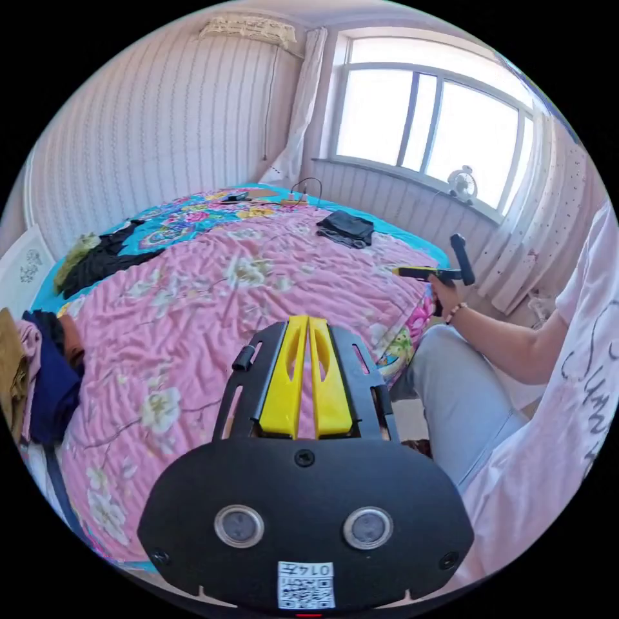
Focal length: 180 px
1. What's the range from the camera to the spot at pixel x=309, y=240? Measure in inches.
25.9 inches
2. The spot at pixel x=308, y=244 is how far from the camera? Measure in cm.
63.7 centimetres
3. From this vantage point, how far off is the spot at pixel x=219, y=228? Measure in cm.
68.6 centimetres
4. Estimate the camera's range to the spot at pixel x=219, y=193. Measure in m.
1.186 metres
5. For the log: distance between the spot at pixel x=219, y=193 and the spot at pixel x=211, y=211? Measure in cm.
54.7 centimetres
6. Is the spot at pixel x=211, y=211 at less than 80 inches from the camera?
yes
